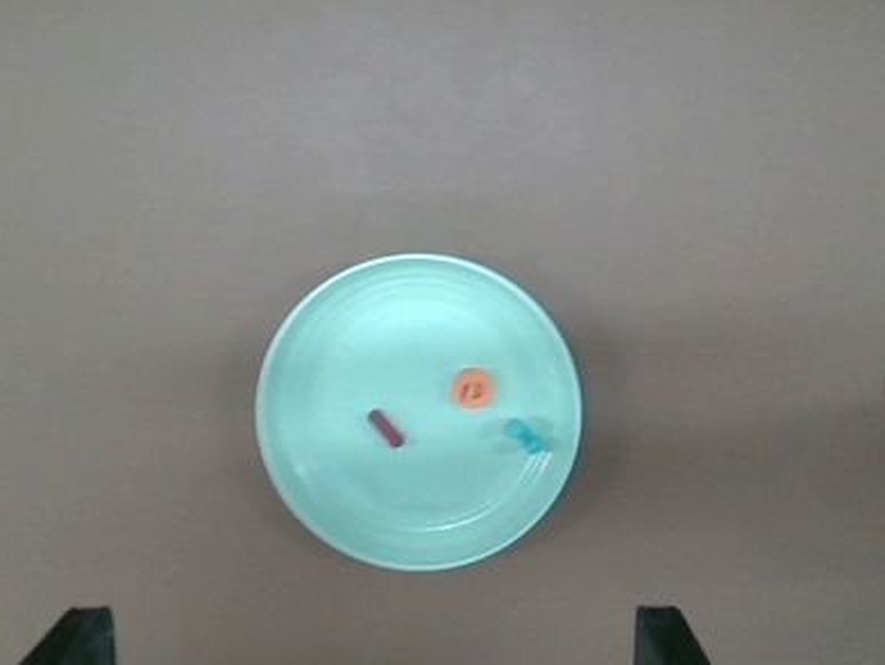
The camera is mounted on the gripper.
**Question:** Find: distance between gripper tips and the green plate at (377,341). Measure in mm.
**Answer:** 389mm

